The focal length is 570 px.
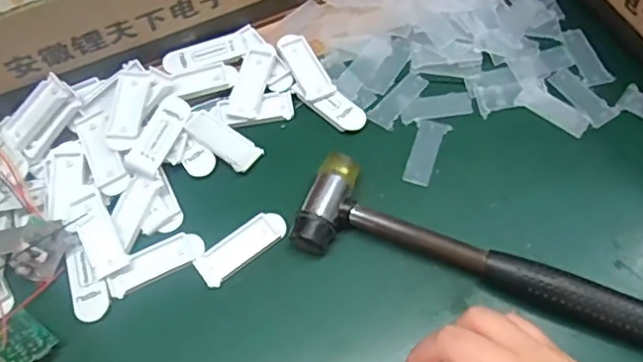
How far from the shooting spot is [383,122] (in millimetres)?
380

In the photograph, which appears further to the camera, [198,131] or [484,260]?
[198,131]

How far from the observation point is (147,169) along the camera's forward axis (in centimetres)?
34.9

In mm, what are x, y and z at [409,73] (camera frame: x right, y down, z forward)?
(61, -75, 399)

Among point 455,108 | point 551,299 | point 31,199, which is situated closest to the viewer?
point 551,299

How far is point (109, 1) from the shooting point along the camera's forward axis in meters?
0.339

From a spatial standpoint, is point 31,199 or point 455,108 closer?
point 31,199

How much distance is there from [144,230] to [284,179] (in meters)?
0.091

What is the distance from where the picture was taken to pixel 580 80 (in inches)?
15.29

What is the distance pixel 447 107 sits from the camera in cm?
38.4

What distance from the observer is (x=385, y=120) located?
0.380m

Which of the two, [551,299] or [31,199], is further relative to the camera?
[31,199]

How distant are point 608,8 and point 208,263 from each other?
31.4 centimetres

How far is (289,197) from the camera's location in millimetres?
360

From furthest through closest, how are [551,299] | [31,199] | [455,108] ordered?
[455,108], [31,199], [551,299]

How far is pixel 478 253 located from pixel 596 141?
0.120m

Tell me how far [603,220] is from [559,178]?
0.035 meters

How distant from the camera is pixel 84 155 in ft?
1.173

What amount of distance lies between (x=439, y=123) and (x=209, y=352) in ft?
0.664

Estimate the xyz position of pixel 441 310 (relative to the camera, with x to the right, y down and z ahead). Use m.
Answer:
(0.067, 0.072, 0.321)

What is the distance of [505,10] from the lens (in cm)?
40.9

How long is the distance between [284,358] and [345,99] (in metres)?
0.171

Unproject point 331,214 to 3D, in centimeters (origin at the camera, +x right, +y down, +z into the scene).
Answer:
(0.6, 1.9, 33.0)
